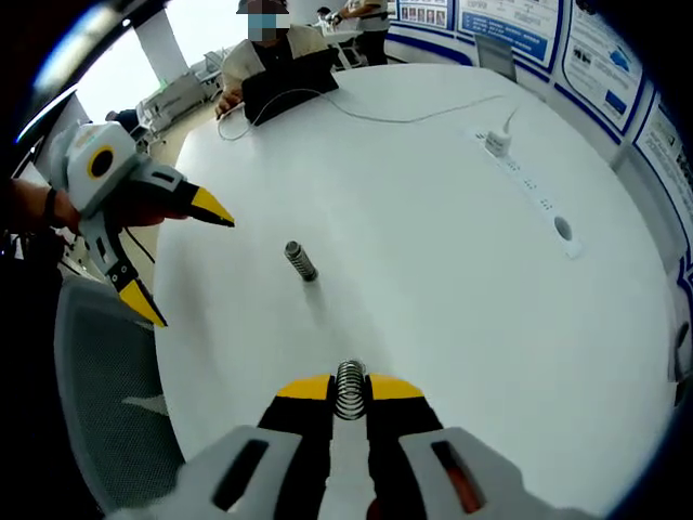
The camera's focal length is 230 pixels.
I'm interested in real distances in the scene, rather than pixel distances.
### Between pixel (474, 226) and pixel (443, 325), what's the distance?
123 millimeters.

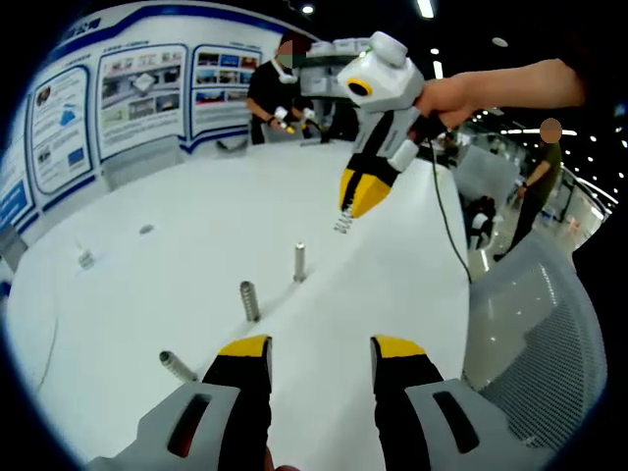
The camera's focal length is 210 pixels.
### Between pixel (361, 356) and pixel (457, 241), what's the distance?
366 millimeters.

